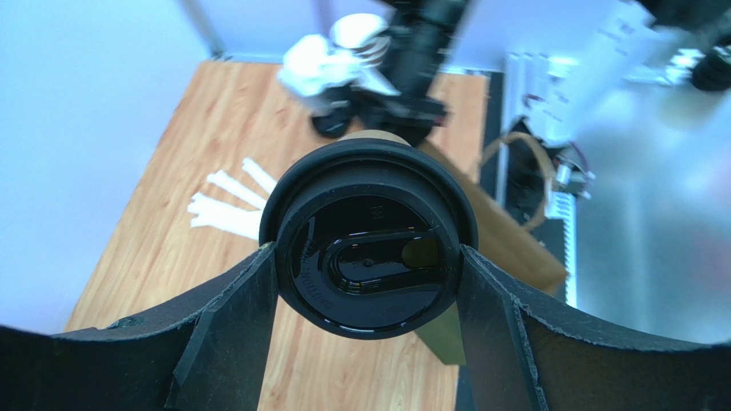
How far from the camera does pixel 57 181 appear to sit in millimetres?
629

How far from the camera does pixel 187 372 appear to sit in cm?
7.1

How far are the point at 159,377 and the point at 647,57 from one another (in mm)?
544

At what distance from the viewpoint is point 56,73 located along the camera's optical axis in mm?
603

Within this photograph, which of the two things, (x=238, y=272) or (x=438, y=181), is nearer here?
(x=238, y=272)

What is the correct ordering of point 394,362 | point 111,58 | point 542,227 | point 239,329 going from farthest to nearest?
point 111,58
point 542,227
point 394,362
point 239,329

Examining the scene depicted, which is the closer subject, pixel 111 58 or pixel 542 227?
pixel 542 227

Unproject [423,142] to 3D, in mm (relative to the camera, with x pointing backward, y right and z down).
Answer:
(-386, 55, -69)

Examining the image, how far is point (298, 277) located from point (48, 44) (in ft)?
2.378

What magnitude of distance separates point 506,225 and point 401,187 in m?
0.286

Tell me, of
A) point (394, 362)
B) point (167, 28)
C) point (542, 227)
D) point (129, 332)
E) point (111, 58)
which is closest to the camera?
point (129, 332)

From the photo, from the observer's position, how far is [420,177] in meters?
0.136

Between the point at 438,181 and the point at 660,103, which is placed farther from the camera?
the point at 660,103

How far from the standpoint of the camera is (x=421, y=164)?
0.134 m

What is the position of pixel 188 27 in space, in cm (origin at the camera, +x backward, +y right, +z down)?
(-87.8, -43.5, -43.4)

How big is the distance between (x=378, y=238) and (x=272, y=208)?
0.137ft

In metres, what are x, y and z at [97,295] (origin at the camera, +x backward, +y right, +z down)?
(-0.693, -0.515, 0.164)

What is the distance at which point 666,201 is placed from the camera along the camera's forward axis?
628 mm

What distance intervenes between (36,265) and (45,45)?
358 mm

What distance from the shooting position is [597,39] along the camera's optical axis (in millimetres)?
442

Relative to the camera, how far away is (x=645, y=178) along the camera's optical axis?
2.134ft

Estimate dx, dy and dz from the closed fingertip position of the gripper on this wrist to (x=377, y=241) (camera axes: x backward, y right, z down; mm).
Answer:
(17, 3, -8)

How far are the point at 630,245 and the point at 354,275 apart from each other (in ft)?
2.091

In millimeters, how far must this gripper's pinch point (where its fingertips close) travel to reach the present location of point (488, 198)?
264

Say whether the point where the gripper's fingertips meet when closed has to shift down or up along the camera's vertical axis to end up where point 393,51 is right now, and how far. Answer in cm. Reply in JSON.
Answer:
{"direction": "up", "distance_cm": 15.1}

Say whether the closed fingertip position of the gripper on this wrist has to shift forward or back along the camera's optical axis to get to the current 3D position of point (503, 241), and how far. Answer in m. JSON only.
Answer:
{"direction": "forward", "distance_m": 0.237}

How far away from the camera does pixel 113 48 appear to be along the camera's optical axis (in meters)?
0.695
